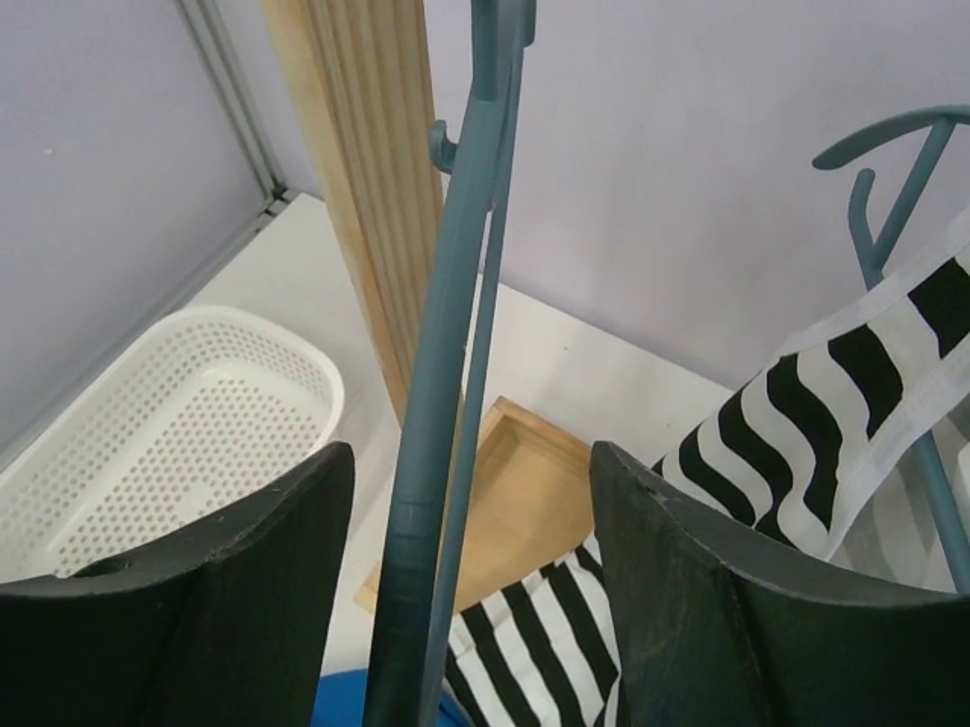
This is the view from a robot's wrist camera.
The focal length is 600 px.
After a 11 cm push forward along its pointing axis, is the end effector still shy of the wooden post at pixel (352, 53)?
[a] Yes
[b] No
[b] No

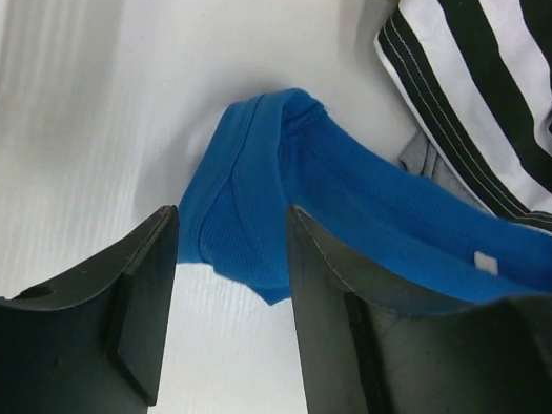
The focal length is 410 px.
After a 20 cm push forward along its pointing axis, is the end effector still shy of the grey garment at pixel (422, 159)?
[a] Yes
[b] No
[b] No

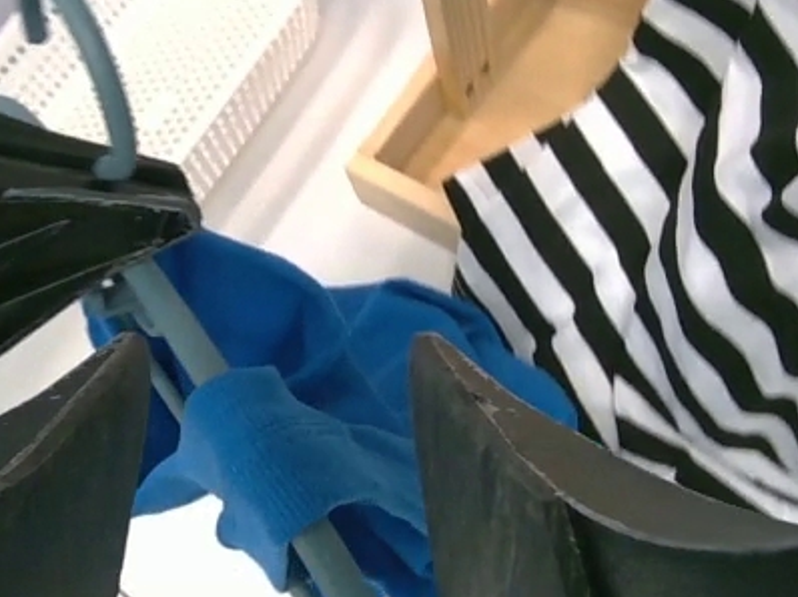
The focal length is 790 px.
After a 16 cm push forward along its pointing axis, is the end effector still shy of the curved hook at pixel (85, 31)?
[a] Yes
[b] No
[b] No

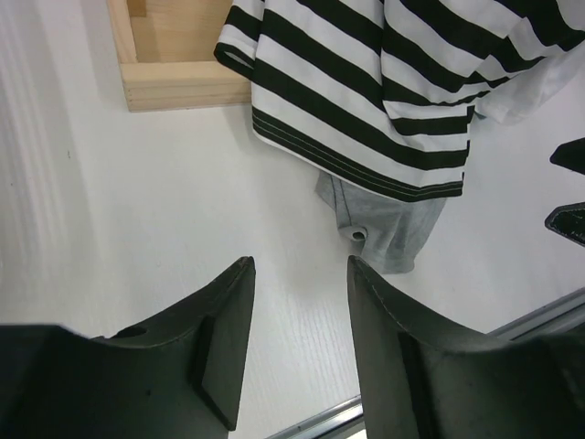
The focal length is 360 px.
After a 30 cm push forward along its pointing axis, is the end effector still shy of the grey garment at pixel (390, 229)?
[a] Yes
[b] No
[b] No

